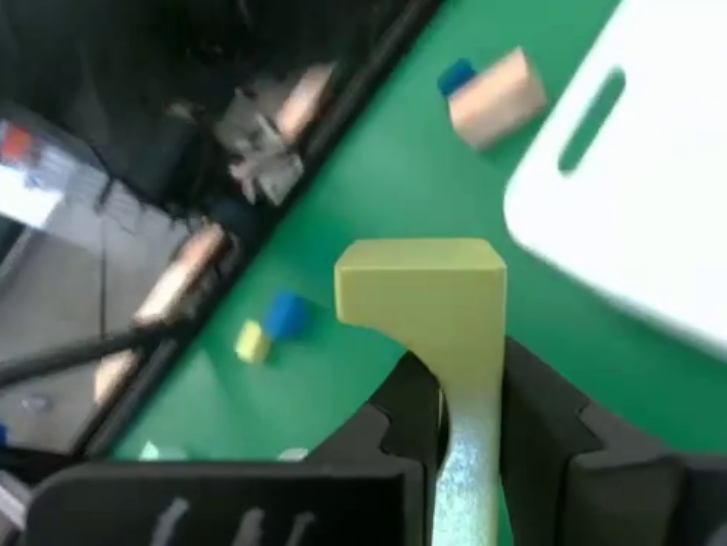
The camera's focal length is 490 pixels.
Measured in 3D, the distance from pixel [241, 234] to pixel [555, 252] is fourteen inches.
The estimated depth of pixel [555, 252] from the camera is seven inches.
In the depth comparison of pixel [209, 496] and pixel [23, 496], the closer one is pixel [209, 496].
Pixel [559, 205] sits eight inches from the camera.
A string stretched from pixel [559, 205] to pixel [14, 498] would measure twenty-three inches.
Of pixel [638, 82] and pixel [241, 234], nearest the camera position is pixel [638, 82].
Relative to the camera, pixel [14, 498] sits at a depth of twenty inches.
